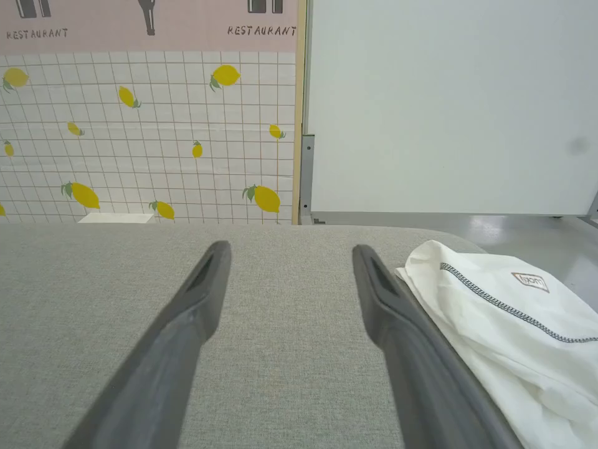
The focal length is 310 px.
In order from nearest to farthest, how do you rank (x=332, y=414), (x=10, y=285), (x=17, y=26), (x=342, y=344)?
1. (x=332, y=414)
2. (x=342, y=344)
3. (x=10, y=285)
4. (x=17, y=26)

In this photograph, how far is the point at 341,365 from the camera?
0.240 m

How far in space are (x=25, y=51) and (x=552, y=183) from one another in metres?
1.787

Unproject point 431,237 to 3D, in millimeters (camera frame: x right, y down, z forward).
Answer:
(211, 21, 499)

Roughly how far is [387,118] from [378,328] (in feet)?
3.537

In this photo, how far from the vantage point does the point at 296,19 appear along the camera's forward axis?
30.00 inches

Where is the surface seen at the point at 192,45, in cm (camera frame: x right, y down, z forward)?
(-27.8, -46.9, 77.4)

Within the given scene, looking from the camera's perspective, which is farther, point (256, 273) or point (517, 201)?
point (517, 201)

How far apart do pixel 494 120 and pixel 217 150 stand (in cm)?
93.9

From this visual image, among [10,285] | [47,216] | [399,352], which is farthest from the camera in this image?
[47,216]

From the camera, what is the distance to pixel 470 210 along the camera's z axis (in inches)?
48.22

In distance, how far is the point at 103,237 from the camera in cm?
40.4

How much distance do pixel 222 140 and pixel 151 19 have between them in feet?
1.134

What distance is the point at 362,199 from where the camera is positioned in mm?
1185

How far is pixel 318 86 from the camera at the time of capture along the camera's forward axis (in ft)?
3.257

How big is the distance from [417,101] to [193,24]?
0.725 meters

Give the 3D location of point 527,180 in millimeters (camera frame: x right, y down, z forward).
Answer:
(858, -165, 1178)

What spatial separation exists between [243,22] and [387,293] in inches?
34.33

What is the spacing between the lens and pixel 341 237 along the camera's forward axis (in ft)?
1.456

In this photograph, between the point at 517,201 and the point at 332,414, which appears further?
the point at 517,201

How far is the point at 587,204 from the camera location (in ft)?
4.045

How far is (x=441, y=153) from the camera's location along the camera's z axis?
1.115m

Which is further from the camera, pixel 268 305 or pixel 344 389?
pixel 268 305
